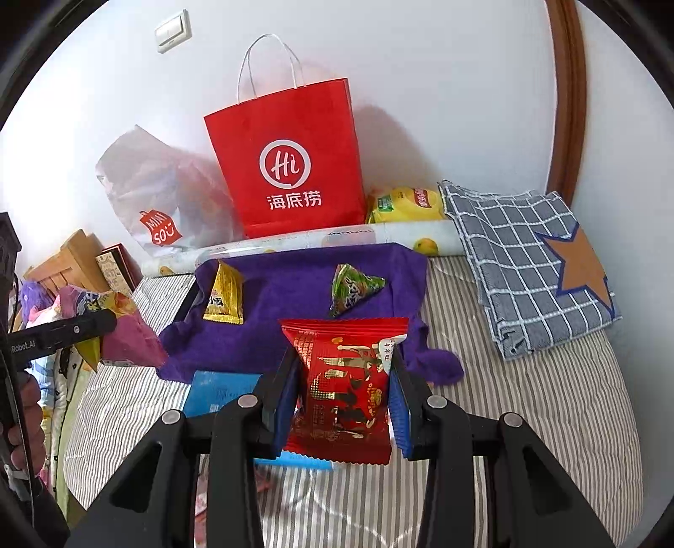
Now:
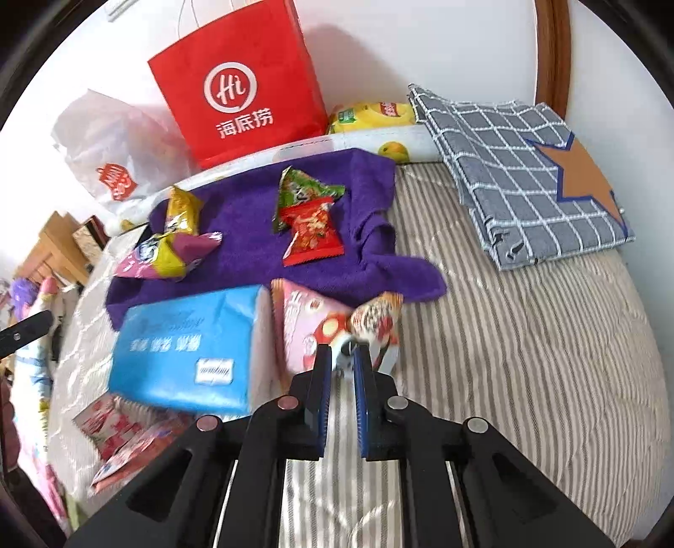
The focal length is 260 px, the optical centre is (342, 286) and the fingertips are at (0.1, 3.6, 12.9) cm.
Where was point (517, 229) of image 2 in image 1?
[520, 327]
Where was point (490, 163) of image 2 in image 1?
[505, 265]
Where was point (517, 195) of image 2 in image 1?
[524, 294]
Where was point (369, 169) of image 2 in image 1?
[408, 268]
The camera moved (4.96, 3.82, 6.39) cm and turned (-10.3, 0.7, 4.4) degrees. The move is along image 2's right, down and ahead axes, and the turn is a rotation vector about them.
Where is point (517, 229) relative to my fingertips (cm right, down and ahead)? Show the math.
Match in image 1: (520, 327)
Lens distortion: too large to triangulate
Estimated depth ≈ 19.4 cm
Right of the camera ≈ 15.9 cm
Down from the camera ≈ -5.3 cm
Offset = (right, down, depth) - fingertips = (15.9, -5.3, 19.4) - (0.1, 3.6, 12.9) = (15.8, -8.9, 6.5) cm
Would the fingertips close on that exact spot? no
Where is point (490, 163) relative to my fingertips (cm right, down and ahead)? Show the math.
Match in image 1: (505, 265)
Lens distortion: too large to triangulate
Estimated depth ≈ 23.8 cm
Right of the camera ≈ 16.9 cm
Down from the camera ≈ -14.1 cm
Offset = (right, down, depth) - fingertips = (16.9, -14.1, 23.8) - (0.1, 3.6, 12.9) = (16.8, -17.7, 10.9) cm
Would the fingertips close on that exact spot? no
